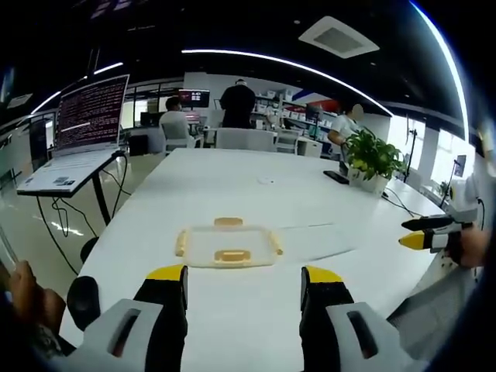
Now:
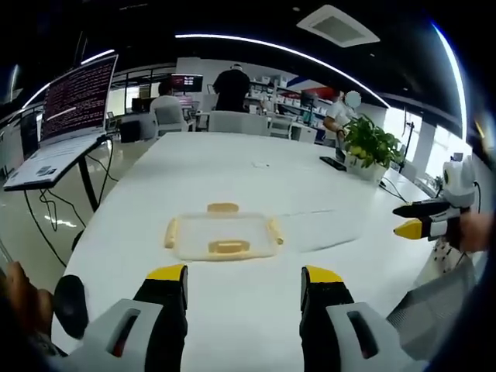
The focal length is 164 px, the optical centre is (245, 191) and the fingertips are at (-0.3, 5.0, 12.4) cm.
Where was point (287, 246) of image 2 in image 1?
[286, 256]
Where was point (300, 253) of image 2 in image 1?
[298, 262]
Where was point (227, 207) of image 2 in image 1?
[232, 221]
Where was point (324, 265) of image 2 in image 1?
[324, 266]
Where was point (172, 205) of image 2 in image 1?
[181, 218]
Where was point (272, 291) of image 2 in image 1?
[271, 296]
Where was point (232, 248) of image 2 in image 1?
[235, 257]
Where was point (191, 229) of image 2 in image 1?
[200, 240]
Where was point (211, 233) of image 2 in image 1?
[217, 244]
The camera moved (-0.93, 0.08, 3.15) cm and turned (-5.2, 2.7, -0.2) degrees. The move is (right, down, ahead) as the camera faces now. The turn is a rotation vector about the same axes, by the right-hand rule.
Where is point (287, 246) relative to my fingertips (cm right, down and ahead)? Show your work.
Match in image 1: (286, 256)
Lens distortion: too large to triangulate
Estimated depth: about 27.6 cm
Right of the camera: about 7.4 cm
Down from the camera: about 9.8 cm
Offset = (right, down, depth) - fingertips = (7.4, 9.8, 27.6) - (-0.3, 5.0, 12.4) = (7.7, 4.8, 15.2) cm
If I closed now, would that point be between the fingertips? no
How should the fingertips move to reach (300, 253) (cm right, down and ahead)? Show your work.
Match in image 1: (298, 262)
Lens distortion: too large to triangulate
Estimated depth: about 26.3 cm
Right of the camera: about 9.6 cm
Down from the camera: about 10.9 cm
Offset = (right, down, depth) - fingertips = (9.6, 10.9, 26.3) - (-0.3, 5.0, 12.4) = (9.9, 5.9, 13.9) cm
If I closed now, would that point be between the fingertips? no
